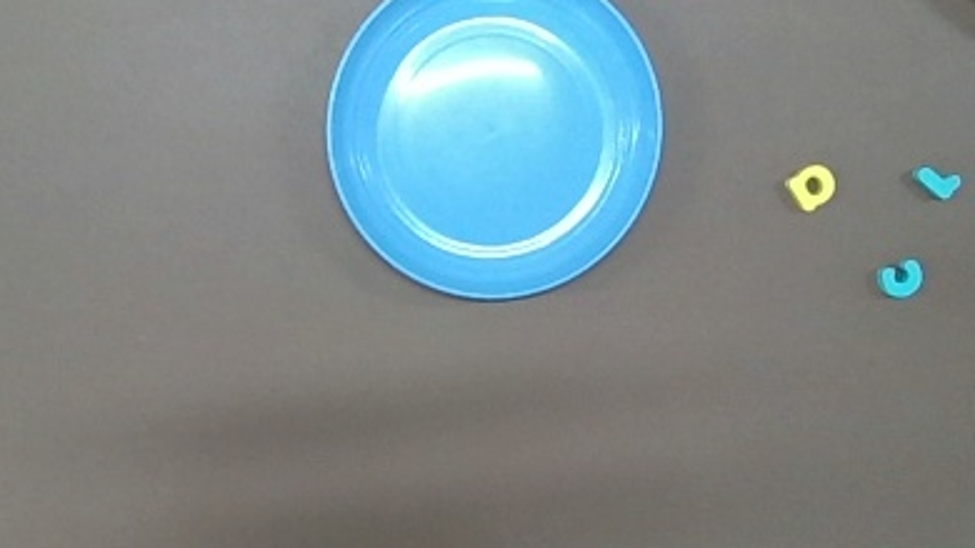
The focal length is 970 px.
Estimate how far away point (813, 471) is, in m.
0.626
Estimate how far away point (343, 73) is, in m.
0.564
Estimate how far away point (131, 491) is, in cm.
62.1
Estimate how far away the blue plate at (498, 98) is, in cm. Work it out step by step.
Real size ≈ 19.7 cm
Edges: (375, 248), (614, 9)
Size in the image = √((614 − 375)² + (248 − 9)²) = 338 px
Distance = focal length × real size ÷ size in the image = 970 × 19.7 ÷ 338 = 56.5 cm
